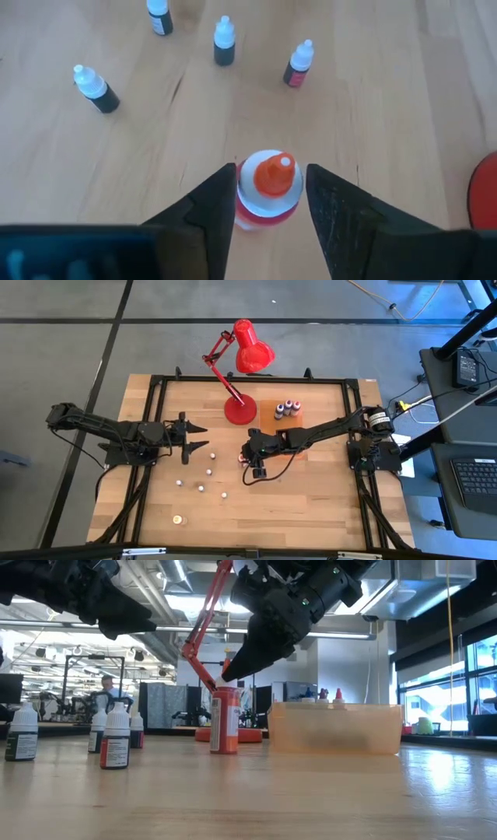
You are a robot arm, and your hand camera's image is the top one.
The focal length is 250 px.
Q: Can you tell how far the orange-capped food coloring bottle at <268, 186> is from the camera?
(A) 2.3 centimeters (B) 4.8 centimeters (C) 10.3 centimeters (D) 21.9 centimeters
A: C
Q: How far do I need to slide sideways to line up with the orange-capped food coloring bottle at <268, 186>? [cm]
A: Left by 0.3 centimeters.
